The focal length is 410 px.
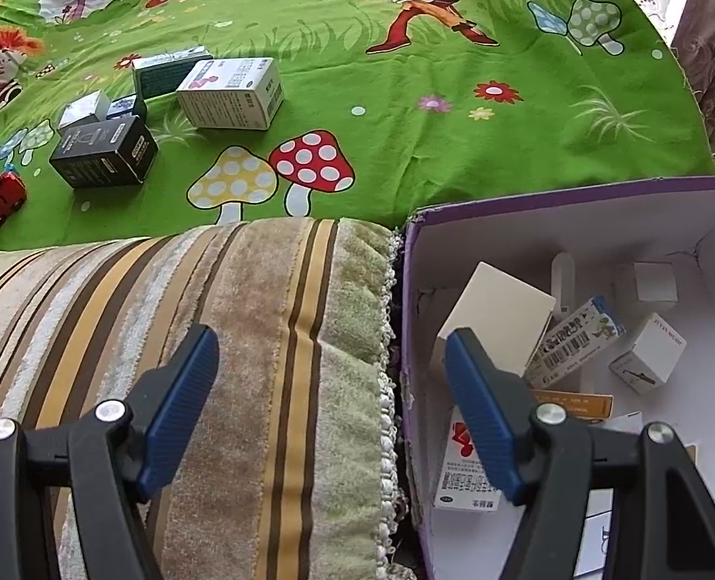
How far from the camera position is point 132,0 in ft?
1.426

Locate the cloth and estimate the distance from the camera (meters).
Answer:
(393,130), 0.258 meters

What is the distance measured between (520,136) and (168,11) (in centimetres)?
49.1

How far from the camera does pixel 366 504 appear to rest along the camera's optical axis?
0.128 m

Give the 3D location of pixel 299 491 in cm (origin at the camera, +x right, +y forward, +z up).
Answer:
(-1.7, 11.7, -6.5)

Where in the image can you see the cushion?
(96, 341)

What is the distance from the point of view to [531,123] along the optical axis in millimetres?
247

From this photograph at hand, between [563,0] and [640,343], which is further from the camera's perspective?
[563,0]

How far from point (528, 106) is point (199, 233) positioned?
0.237 m

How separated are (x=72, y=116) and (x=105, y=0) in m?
0.369

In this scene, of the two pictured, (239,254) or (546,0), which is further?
(546,0)

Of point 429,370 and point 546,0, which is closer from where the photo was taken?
point 429,370

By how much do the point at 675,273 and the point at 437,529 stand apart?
11.62 inches

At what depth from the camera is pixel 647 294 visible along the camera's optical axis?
25.3 centimetres

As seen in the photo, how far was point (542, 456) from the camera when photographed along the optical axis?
72 millimetres

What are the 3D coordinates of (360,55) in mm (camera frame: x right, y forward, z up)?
(5, 301, 195)

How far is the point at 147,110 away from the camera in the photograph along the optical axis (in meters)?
0.309

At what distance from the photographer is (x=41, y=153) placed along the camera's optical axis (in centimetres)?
31.0

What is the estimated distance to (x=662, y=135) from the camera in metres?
0.230
